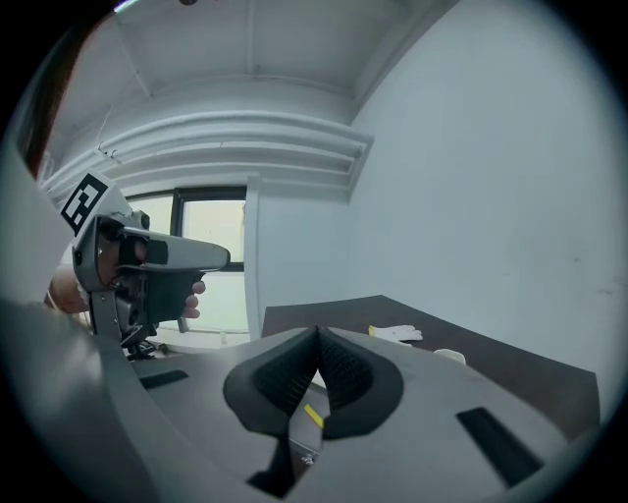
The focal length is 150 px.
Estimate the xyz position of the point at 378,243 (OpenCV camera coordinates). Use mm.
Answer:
(512, -86, 1161)

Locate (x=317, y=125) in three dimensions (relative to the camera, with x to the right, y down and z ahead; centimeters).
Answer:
(1.5, -104.2, 98.7)

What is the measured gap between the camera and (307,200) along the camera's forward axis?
1553 mm

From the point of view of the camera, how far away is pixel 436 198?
2.140ft

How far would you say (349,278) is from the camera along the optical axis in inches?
63.72

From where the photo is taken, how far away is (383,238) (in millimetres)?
1103

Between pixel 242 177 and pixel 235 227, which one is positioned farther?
pixel 235 227

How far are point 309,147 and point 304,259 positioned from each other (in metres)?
1.20

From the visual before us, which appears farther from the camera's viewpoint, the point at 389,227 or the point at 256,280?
the point at 256,280

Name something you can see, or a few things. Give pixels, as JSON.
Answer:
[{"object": "yellow knife", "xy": [312, 416]}]

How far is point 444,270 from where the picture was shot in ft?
2.05

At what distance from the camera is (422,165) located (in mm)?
701

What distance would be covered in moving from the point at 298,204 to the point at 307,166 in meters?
0.47

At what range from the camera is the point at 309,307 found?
0.86 metres

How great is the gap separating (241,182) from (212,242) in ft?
2.69

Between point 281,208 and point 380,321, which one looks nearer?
point 380,321

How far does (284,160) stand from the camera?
1464 mm

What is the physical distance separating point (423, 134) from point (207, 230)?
2282mm
